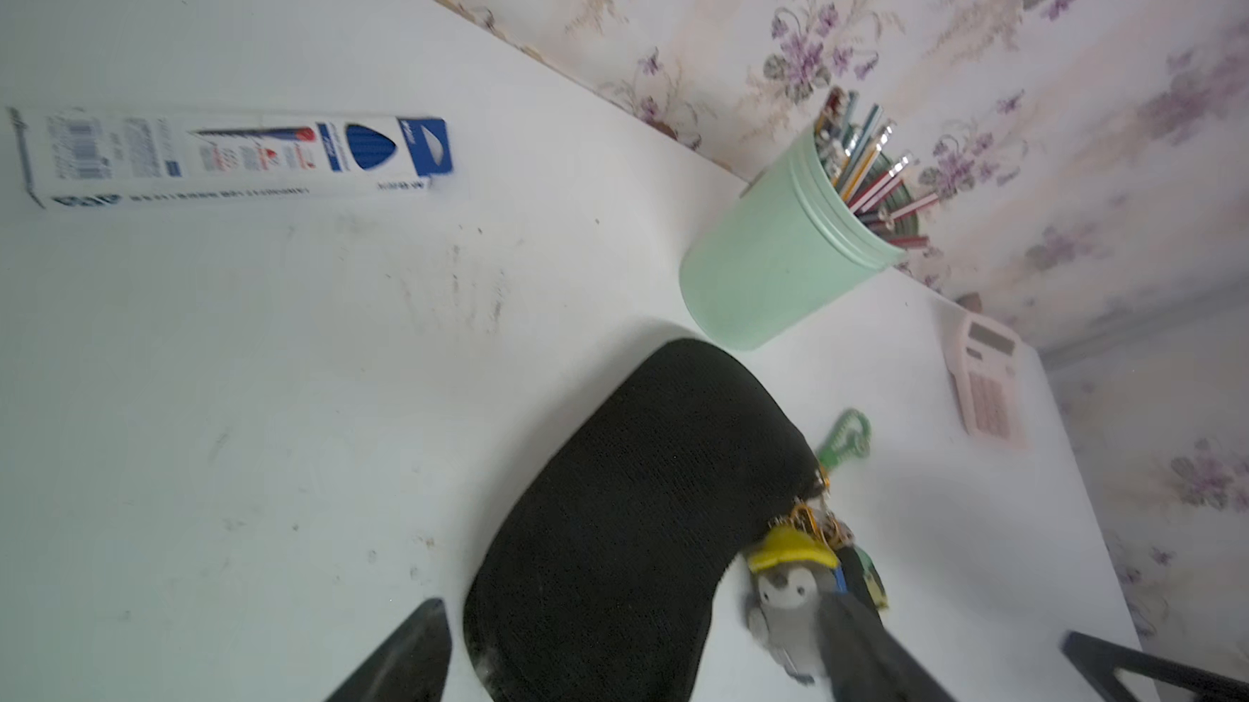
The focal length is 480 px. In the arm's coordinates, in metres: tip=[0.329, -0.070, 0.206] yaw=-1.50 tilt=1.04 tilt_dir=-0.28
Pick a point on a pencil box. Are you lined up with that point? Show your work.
Pencil box: at (661, 489)
Spot straight below the gripper: (449, 610)
Error right in the image ≈ 0.111 m
Error up in the image ≈ 0.063 m
Image right, in the arm's axes = (cos(yaw), sin(yaw)) = (cos(-1.50), sin(-1.50)) = (0.071, -0.997)
Image up, in the arm's axes = (-sin(yaw), cos(yaw)) = (0.997, 0.071)
Move = error right × image right + error up × image up = 0.111 × (0.071, -0.997) + 0.063 × (0.997, 0.071) = (0.071, -0.106) m
Goal = tip + move = (0.329, -0.070) + (0.071, -0.106) = (0.400, -0.176) m
Distance to move = √(0.071² + (-0.106)²) = 0.128 m
Lined up (within 0.02 m)? 0.128 ≥ 0.02, so no
